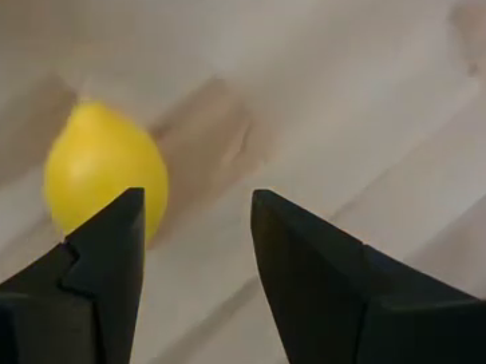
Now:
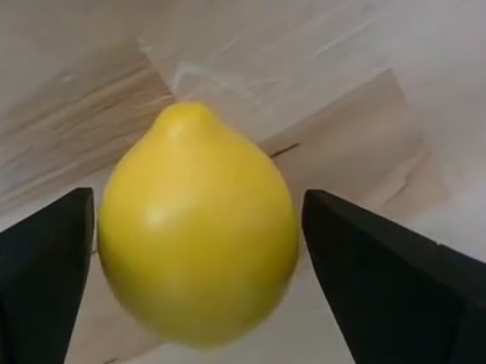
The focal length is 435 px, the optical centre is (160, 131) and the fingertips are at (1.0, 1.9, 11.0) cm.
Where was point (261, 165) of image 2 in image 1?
[142, 138]
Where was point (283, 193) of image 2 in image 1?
[157, 157]
